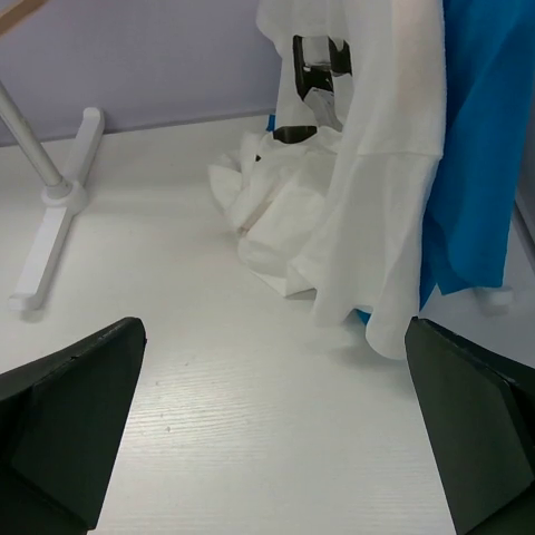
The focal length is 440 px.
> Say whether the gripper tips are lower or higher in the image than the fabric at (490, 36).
lower
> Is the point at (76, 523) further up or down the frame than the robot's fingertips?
down
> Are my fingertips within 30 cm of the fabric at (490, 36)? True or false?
true
